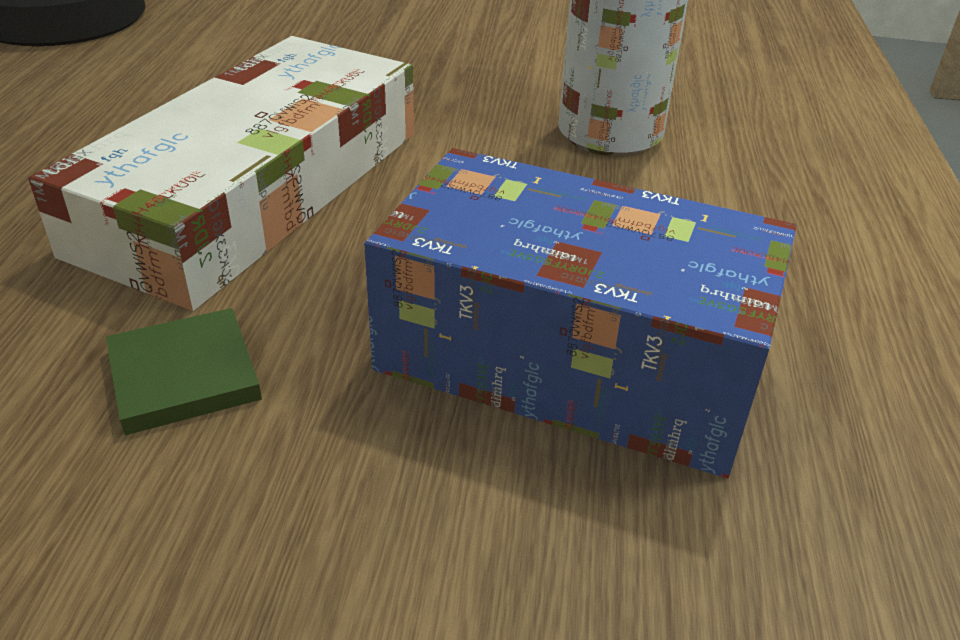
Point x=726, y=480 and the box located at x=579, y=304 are 9.5 centimeters apart.
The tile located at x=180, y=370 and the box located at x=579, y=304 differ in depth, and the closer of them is the box.
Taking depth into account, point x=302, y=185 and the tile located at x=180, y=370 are 13.7 centimeters apart.
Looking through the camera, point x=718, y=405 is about 32.4 centimeters away.
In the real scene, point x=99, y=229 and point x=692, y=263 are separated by 27.3 centimeters, point to point.
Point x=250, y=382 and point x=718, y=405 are 19.0 centimeters apart.
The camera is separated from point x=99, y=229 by 41.2 centimeters.
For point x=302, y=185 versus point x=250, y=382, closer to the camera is point x=250, y=382.
